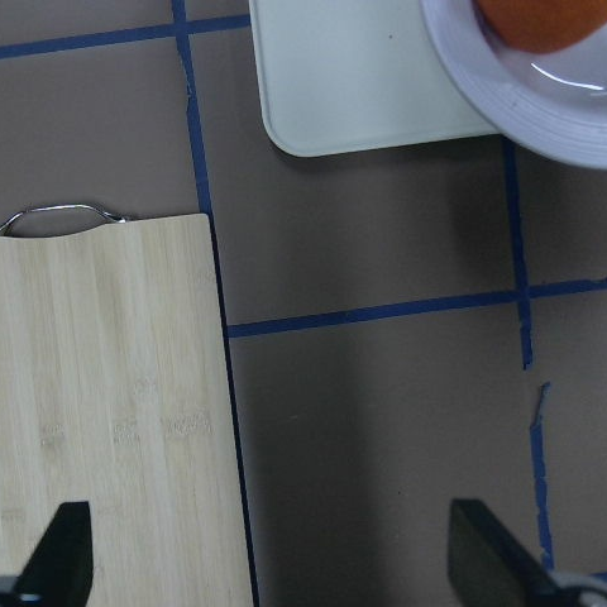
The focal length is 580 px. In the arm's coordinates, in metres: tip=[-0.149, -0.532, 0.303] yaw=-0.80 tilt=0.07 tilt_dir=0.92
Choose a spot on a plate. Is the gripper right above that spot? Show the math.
Plate: at (554, 101)
Spot straight below the gripper: (239, 361)
Gap right in the picture ≈ 0.206 m
Gap up in the picture ≈ 0.179 m
Picture right, in the arm's axes = (cos(yaw), sin(yaw)) = (cos(-0.80), sin(-0.80)) = (0.697, -0.717)
Picture up, in the arm's axes = (-sin(yaw), cos(yaw)) = (0.717, 0.697)
Move = gap right × picture right + gap up × picture up = 0.206 × (0.697, -0.717) + 0.179 × (0.717, 0.697) = (0.272, -0.023) m
New position = tip + move = (-0.149, -0.532) + (0.272, -0.023) = (0.123, -0.555) m
Length of the move = √(0.272² + (-0.023)²) = 0.273 m
Lined up (within 0.02 m)? 0.273 ≥ 0.02, so no
